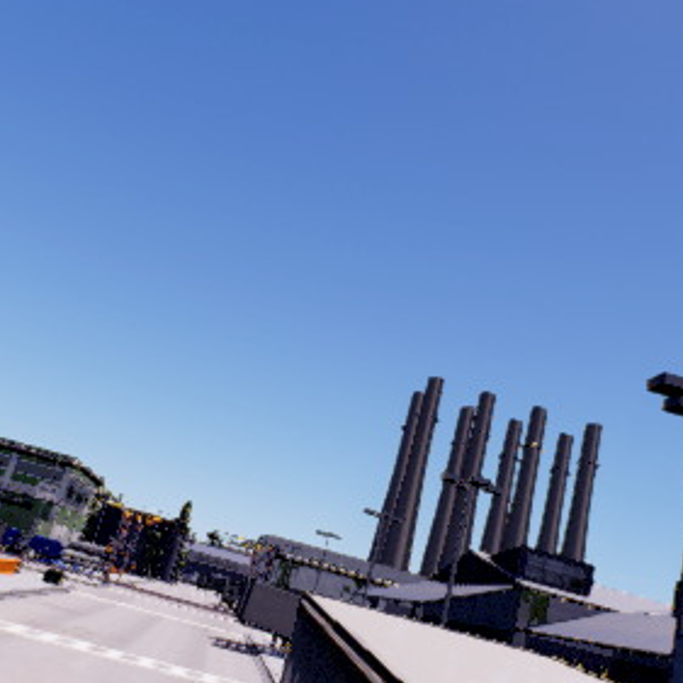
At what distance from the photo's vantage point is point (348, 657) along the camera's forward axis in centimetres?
446

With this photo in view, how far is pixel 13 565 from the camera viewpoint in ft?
200

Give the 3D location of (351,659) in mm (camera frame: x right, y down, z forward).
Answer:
(53, 1843, 4376)

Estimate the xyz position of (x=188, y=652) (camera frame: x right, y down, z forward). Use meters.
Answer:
(-8.16, 16.69, 40.45)

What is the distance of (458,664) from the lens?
4.78 meters

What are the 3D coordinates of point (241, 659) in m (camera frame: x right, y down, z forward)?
(-5.80, 18.63, 44.14)

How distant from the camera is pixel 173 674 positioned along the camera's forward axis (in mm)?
30995

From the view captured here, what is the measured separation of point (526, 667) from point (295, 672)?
197cm

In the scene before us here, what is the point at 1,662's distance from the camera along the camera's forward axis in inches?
931

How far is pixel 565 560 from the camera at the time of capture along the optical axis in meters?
49.9

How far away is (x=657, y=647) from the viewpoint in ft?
104

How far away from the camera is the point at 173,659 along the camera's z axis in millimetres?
35714

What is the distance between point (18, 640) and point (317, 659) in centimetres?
2783

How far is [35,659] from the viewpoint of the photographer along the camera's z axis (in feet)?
84.3
